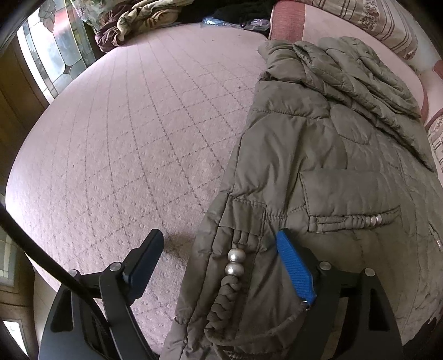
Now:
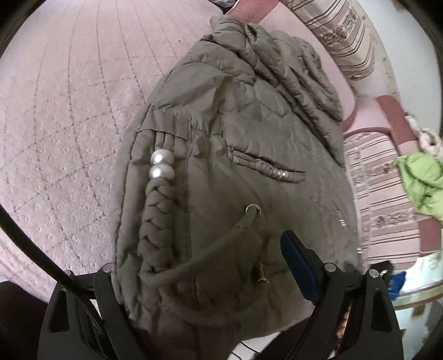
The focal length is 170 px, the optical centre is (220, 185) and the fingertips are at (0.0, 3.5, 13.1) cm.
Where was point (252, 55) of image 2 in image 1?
[315, 80]
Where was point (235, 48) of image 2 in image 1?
[296, 79]
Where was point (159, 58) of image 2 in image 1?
[227, 116]
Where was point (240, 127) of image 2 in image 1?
[323, 189]
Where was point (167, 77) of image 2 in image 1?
[238, 149]
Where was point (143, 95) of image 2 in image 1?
[222, 165]
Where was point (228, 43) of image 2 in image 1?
[286, 76]
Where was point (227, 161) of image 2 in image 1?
[309, 234]
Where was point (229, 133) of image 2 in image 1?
[312, 201]
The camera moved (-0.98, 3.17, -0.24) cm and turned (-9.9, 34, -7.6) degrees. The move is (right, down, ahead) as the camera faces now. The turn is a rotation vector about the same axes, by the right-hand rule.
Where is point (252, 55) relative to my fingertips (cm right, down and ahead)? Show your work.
In image 1: (315, 80)
Lens distortion: too large to triangulate
Depth ≈ 21.8 cm
Right of the camera ≈ 5.3 cm
Down from the camera ≈ -21.4 cm
From the fingertips = (right, down, depth) − fingertips = (5.3, -21.4, 21.8) − (0.0, 3.5, 13.1) = (5.3, -24.9, 8.7) cm
Between the fingers? no
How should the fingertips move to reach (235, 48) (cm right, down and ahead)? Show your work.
In image 1: (296, 79)
Lens distortion: too large to triangulate
Depth ≈ 18.8 cm
Right of the camera ≈ 2.2 cm
Down from the camera ≈ -19.8 cm
From the fingertips = (right, down, depth) − fingertips = (2.2, -19.8, 18.8) − (0.0, 3.5, 13.1) = (2.2, -23.3, 5.7) cm
Between the fingers? no
